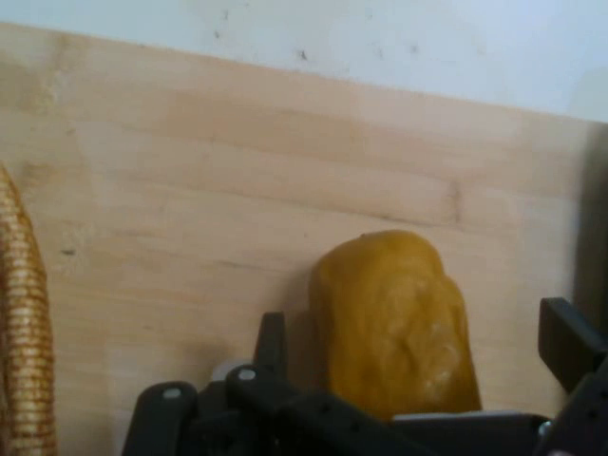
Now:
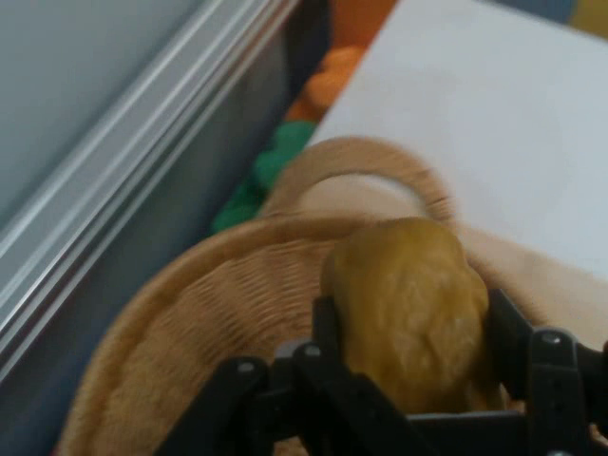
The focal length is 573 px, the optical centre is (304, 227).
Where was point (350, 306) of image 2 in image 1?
moved
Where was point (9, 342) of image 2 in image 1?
out of view
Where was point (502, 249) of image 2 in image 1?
[31, 41]
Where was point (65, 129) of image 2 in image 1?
out of view
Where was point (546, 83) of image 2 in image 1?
out of view
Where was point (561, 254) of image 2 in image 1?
[124, 30]
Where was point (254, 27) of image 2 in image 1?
out of view
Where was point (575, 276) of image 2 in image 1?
[140, 55]
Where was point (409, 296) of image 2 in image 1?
moved
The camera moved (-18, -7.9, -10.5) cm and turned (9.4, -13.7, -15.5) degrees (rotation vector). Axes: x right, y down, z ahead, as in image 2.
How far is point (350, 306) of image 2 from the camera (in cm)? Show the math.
Match in image 1: it moved, so can't triangulate
Depth by eye ≈ 16.9 cm
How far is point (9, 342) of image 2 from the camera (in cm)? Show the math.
Match in image 1: out of view, so can't triangulate
Depth by eye ≈ 41.0 cm
